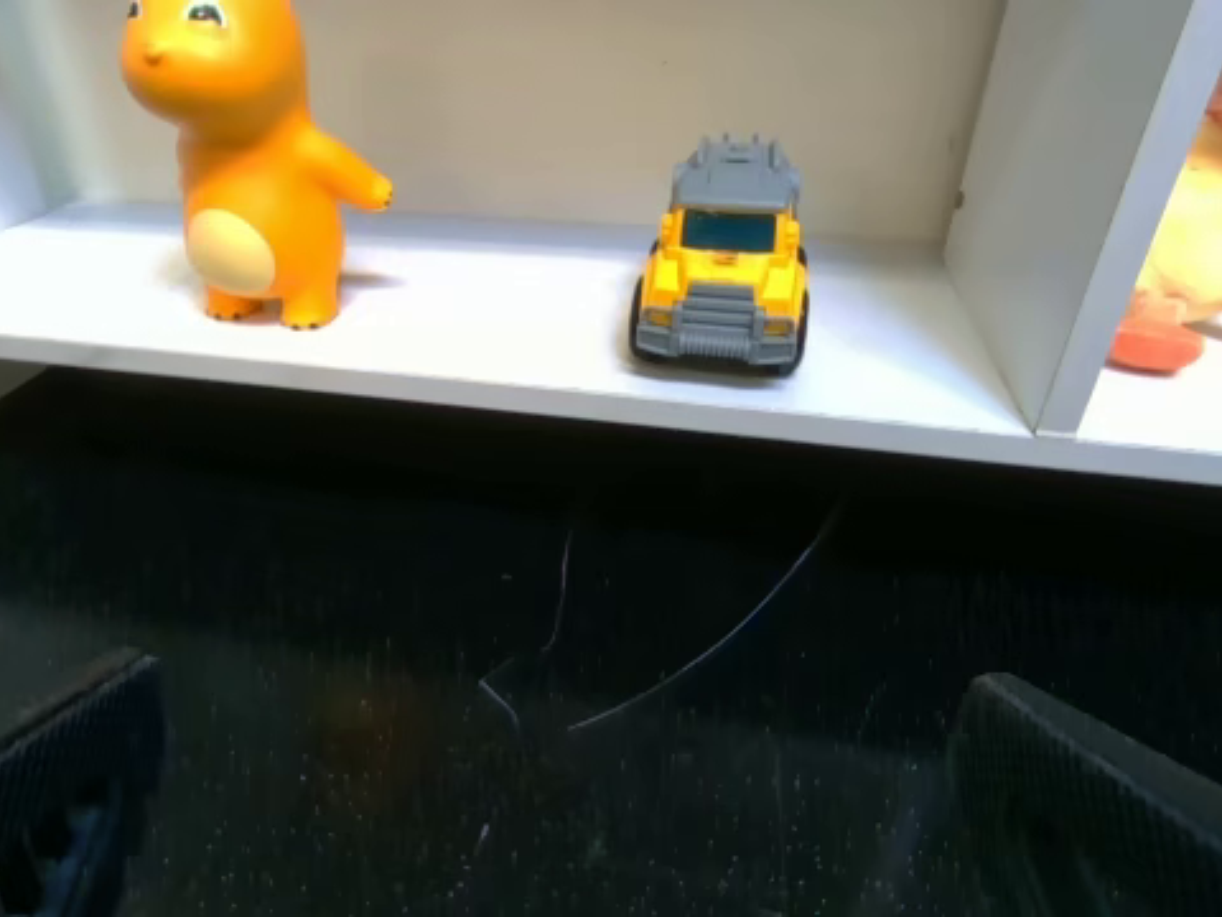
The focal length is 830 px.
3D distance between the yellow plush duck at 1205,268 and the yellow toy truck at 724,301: 184 mm
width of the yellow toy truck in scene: 52 mm
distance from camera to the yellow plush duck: 299 mm
